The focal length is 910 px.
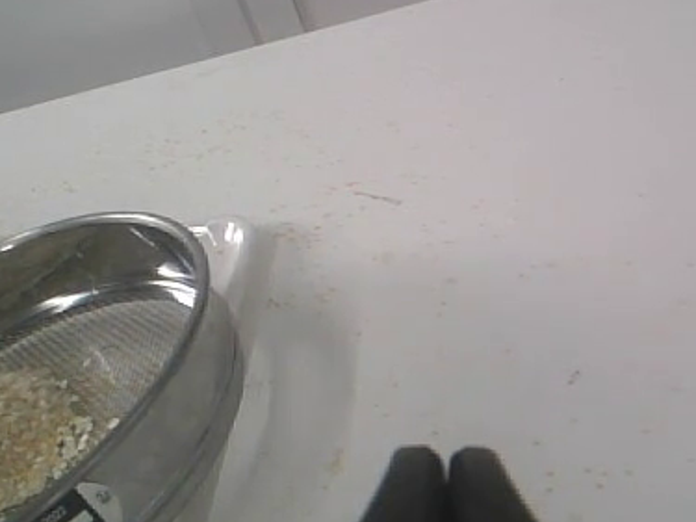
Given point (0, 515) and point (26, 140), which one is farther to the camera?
point (26, 140)

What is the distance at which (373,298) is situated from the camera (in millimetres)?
408

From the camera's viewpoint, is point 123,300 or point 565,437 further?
point 123,300

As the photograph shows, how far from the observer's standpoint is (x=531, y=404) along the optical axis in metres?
0.330

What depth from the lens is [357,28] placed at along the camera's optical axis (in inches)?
26.32

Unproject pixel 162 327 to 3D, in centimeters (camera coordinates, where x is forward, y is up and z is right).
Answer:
(41.9, -3.0, -8.3)

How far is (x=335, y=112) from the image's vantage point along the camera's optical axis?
22.41 inches

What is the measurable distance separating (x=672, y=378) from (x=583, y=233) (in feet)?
0.328

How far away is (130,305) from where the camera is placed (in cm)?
43.7

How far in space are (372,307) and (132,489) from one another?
0.136 m

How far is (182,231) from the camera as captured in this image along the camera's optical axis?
1.275ft

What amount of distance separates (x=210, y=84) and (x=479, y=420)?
0.400m

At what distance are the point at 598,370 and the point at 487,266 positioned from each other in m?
0.086

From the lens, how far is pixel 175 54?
2.673ft

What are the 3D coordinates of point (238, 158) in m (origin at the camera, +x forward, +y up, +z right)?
(0.553, 0.061, -0.064)

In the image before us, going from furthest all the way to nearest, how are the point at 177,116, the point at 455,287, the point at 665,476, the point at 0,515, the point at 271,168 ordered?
the point at 177,116 > the point at 271,168 > the point at 455,287 > the point at 0,515 > the point at 665,476

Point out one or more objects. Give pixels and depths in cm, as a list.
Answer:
- round stainless-steel sieve (184, 398): 32.9 cm
- speckled white tabletop (691, 225): 38.7 cm

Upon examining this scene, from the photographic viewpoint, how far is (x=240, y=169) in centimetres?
53.9
